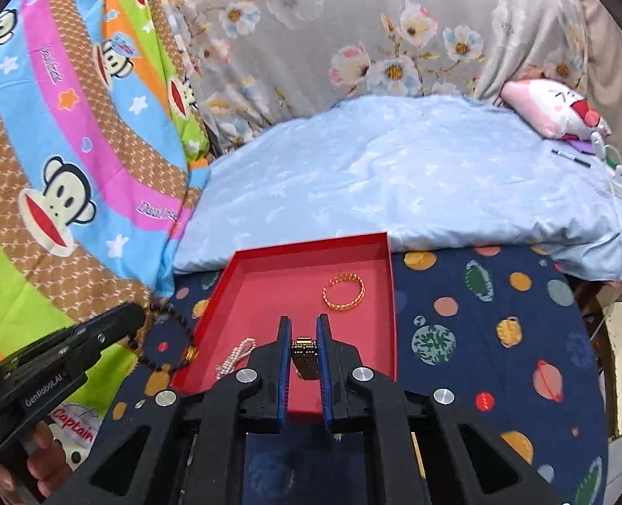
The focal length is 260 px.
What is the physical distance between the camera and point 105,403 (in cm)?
27.6

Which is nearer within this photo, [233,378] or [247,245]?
[233,378]

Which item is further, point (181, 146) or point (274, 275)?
point (181, 146)

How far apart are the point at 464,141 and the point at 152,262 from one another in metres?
0.800

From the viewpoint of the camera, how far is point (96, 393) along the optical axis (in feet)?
0.882

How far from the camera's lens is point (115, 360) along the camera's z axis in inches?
12.80

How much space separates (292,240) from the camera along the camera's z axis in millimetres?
420

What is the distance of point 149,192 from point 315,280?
499 mm

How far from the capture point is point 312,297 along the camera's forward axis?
1.177ft

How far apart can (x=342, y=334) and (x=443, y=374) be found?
0.419ft

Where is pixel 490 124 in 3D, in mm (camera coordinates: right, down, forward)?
(600, -430, 650)

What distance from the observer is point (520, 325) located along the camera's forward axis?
229 millimetres

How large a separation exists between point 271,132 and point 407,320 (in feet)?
3.020

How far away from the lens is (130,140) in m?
0.572

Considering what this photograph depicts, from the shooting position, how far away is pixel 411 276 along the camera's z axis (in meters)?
0.339

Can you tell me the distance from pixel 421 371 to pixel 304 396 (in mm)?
126

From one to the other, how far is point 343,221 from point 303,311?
0.530ft

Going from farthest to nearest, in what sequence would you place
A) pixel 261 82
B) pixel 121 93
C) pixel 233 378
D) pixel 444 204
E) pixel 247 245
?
pixel 261 82
pixel 121 93
pixel 247 245
pixel 444 204
pixel 233 378

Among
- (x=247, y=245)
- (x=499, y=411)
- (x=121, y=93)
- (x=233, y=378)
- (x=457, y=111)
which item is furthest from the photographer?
(x=457, y=111)

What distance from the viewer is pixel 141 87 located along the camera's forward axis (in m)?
0.581

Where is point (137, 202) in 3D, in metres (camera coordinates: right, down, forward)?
(-0.428, -0.127, 0.540)

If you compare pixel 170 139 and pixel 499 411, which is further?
pixel 170 139

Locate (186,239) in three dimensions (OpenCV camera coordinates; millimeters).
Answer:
(-268, -30, 522)
